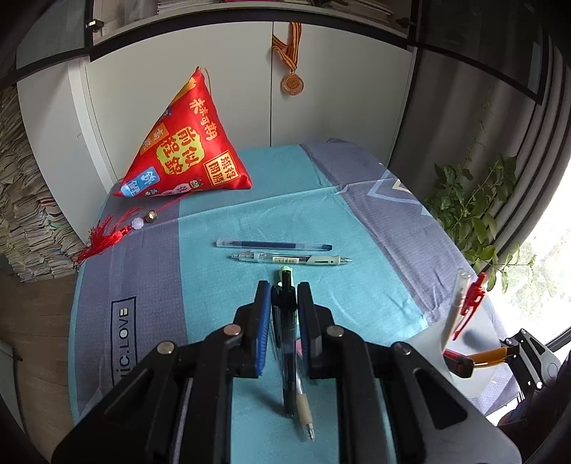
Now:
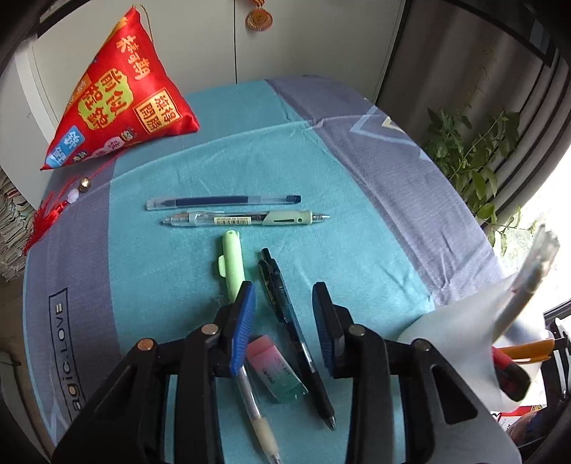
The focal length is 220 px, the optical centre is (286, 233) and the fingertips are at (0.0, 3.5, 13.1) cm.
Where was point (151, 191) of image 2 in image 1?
[217, 232]
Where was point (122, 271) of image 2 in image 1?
[194, 289]
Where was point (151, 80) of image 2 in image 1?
[218, 143]
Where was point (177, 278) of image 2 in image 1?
[243, 297]
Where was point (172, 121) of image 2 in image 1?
[232, 178]
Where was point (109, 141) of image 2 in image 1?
[179, 186]
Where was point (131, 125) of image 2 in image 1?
[200, 176]
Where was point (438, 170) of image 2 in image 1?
[437, 223]
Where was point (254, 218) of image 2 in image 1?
[301, 259]
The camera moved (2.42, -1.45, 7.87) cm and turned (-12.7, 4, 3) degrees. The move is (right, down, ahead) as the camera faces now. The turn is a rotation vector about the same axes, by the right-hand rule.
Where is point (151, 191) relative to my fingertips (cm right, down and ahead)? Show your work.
Same point in image 1: (217, 232)
Lens distortion: too large to triangulate
Depth by eye ≈ 18.7 cm
Right of the camera ≈ -13.6 cm
Down from the camera ≈ -4.1 cm
Offset = (right, down, depth) - fingertips = (-13.6, -4.1, 18.7) - (0.0, 3.5, 13.1) = (-13.6, -7.6, 5.6) cm
Would closing now pinch that exact spot? no
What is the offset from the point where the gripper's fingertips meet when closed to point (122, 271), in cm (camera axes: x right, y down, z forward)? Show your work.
Same point in image 1: (194, 289)
Lens distortion: too large to triangulate
Depth by eye ≈ 14.5 cm
Right of the camera ≈ -13.9 cm
Down from the camera ≈ 3.2 cm
Offset = (right, down, depth) - fingertips = (-13.9, 3.2, 14.5) - (0.0, 3.5, 13.1) = (-13.9, -0.3, 1.4) cm
Would closing now pinch that exact spot? no
